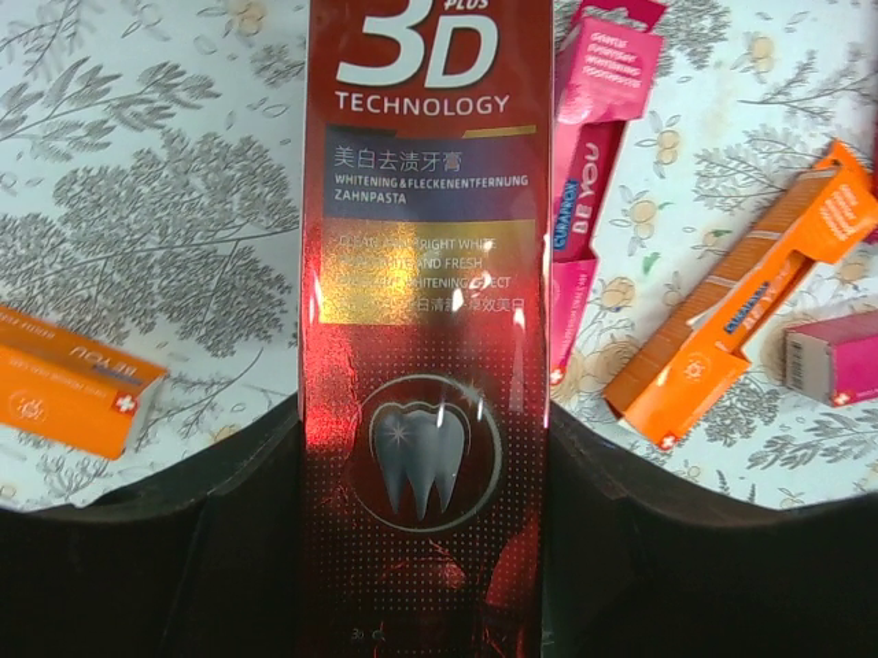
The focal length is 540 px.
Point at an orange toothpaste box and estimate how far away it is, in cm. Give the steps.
Location: (74, 391)
Edge pixels: (46, 438), (84, 337)
Size in the image = √((84 − 46)² + (438 − 337)²) = 108 px
Actual size ≈ 4.9 cm
Depth = focal length × actual size / size in the image = 540 × 4.9 / 108 = 24.5 cm
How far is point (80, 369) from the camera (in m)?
0.235
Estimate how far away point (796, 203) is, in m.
0.260
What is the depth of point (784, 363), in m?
0.309
